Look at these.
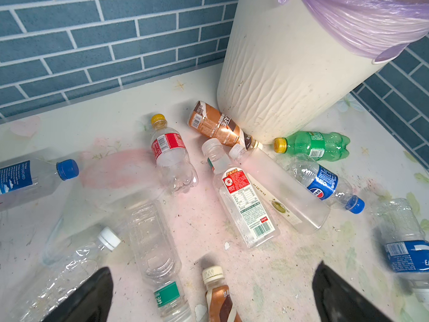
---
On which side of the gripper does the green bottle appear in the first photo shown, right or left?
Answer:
right
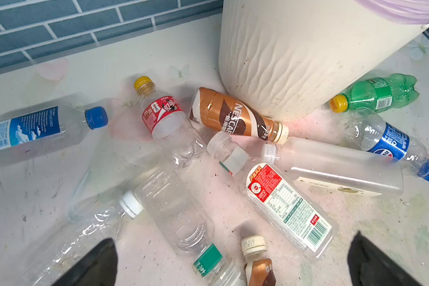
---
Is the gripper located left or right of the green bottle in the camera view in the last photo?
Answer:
left
